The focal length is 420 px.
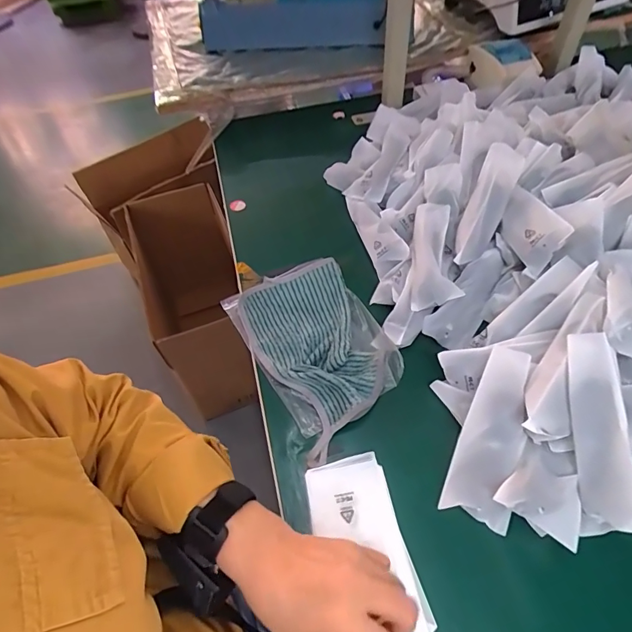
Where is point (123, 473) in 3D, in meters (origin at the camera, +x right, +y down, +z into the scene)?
(-0.150, 0.123, 0.329)

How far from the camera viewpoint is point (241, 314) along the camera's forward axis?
515 mm

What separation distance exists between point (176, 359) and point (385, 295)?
61.2cm

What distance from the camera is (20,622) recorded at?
0.604 feet

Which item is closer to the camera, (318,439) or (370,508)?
(370,508)

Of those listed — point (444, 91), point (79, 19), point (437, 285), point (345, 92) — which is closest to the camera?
point (437, 285)

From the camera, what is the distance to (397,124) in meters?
0.641

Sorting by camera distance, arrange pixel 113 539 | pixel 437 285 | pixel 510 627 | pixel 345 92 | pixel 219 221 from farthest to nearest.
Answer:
1. pixel 219 221
2. pixel 345 92
3. pixel 437 285
4. pixel 510 627
5. pixel 113 539

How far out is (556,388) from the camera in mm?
372

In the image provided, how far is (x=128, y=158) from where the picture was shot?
130.6cm

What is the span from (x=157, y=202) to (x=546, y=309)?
1141mm

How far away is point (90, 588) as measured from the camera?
0.213 m

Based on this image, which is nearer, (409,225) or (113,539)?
(113,539)

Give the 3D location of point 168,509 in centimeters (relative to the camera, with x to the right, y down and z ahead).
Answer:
(-11.8, 15.5, 33.8)

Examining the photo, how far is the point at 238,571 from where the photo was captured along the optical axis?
0.311 meters

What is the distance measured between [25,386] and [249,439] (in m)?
1.066

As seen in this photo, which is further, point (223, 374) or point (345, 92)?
point (223, 374)

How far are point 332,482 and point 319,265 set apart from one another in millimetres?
255

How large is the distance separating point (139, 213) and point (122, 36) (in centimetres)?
139.6

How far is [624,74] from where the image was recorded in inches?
28.05

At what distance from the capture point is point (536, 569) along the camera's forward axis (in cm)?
36.0

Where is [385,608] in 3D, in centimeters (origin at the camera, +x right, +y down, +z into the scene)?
(4.8, 20.3, 29.3)

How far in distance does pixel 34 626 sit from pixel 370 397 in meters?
0.316
